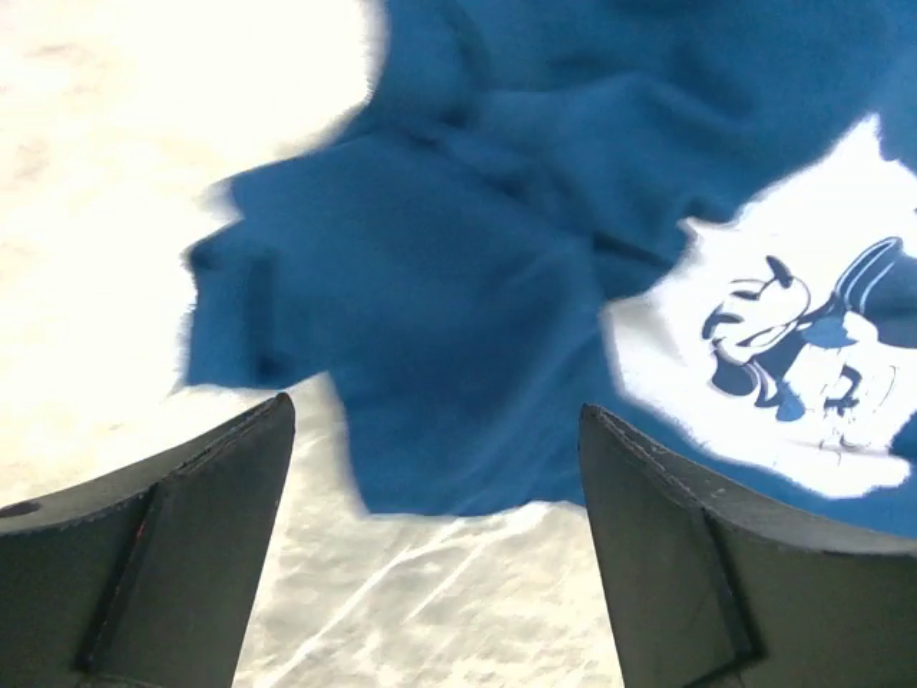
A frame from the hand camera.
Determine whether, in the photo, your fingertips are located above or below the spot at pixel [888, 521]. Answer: above
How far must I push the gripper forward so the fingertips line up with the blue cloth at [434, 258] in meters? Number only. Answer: 0.069
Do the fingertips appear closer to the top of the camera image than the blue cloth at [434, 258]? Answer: no
